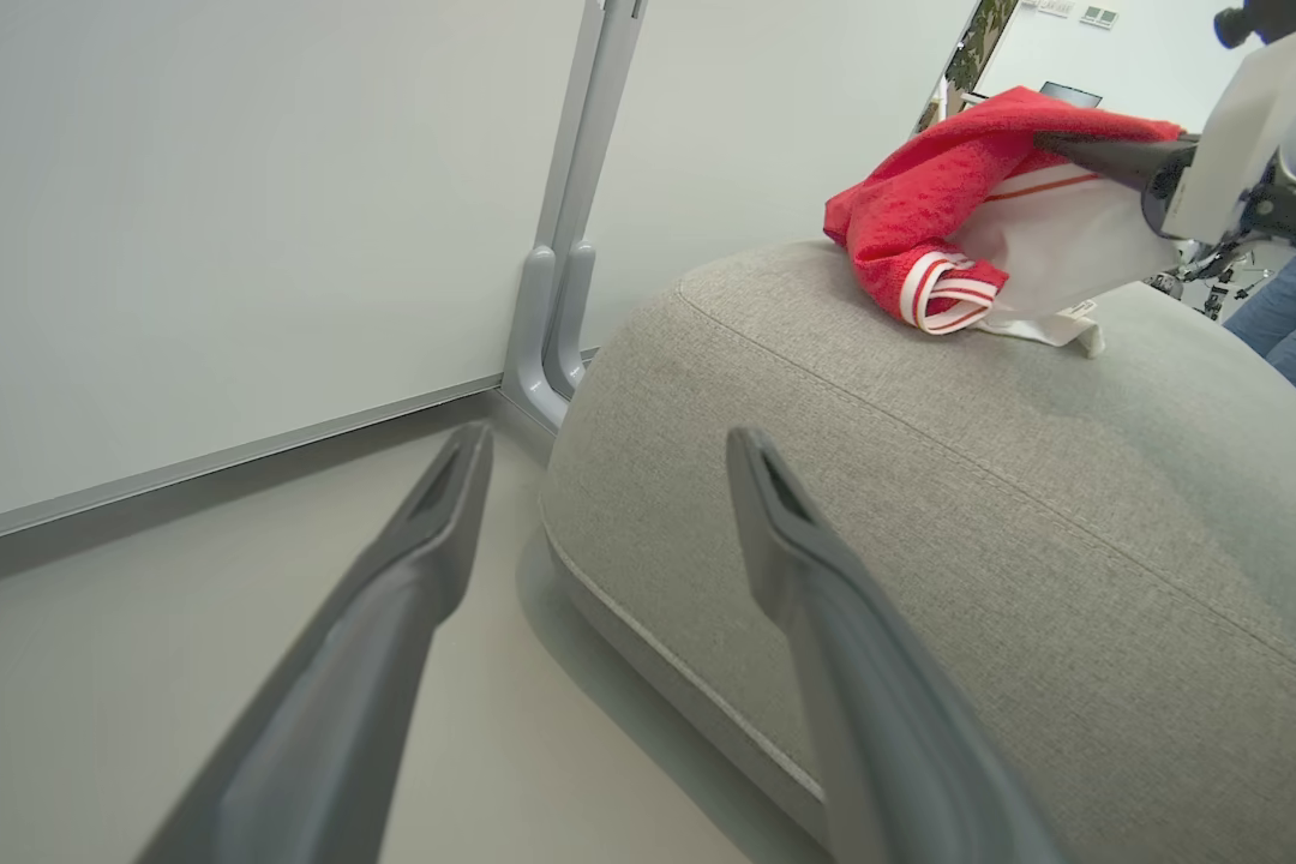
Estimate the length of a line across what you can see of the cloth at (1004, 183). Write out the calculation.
Actual span ≈ 12.7 cm
Edge pixels: (972, 107), (1057, 311)
Apparent span = √((1057 − 972)² + (311 − 107)²) = 221 px
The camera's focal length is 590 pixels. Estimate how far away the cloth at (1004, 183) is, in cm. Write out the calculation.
Depth = focal length × actual span / apparent span = 590 × 12.7 / 221 = 33.9 cm
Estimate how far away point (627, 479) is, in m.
0.379
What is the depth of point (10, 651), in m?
0.378
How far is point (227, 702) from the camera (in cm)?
39.4
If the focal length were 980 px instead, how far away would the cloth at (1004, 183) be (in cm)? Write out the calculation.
Depth = focal length × actual span / apparent span = 980 × 12.7 / 221 = 56.3 cm
